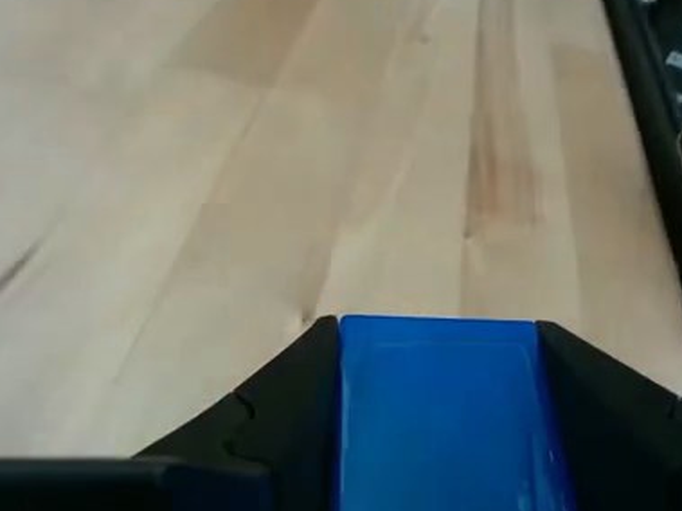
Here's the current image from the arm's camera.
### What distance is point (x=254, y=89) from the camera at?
0.264 m

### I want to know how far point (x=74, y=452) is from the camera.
0.153 m

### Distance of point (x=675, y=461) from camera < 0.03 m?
Nope

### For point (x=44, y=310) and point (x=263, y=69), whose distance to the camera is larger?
Point (x=263, y=69)

